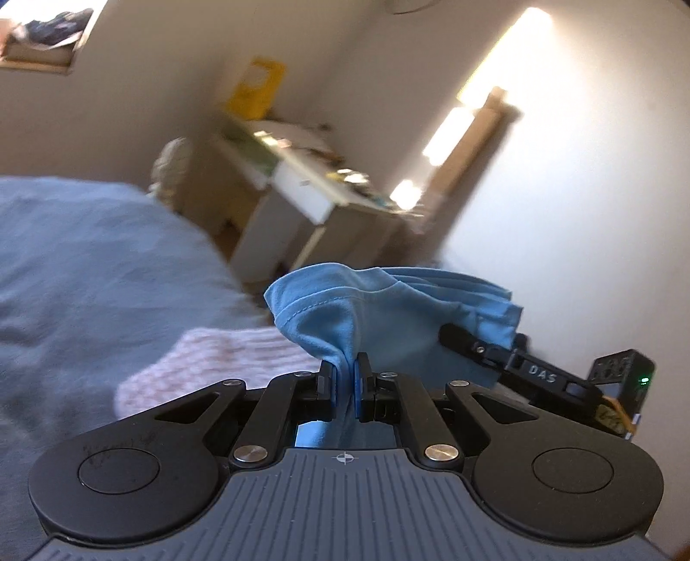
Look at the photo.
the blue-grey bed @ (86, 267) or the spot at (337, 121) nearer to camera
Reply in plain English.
Going with the blue-grey bed @ (86, 267).

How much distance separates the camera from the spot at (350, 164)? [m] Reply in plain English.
Approximately 1.422 m.

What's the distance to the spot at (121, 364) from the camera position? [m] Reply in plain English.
I'd estimate 0.309 m.

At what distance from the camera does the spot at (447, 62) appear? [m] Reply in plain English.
Looks like 1.165 m.

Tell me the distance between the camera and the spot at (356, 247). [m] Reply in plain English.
It's roughly 1.264 m from the lens.

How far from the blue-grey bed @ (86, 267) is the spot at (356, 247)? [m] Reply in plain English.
~1.002 m

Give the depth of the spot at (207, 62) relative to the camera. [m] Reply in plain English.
Roughly 1.029 m from the viewpoint.

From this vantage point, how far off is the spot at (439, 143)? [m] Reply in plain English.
It's roughly 1.222 m from the lens.

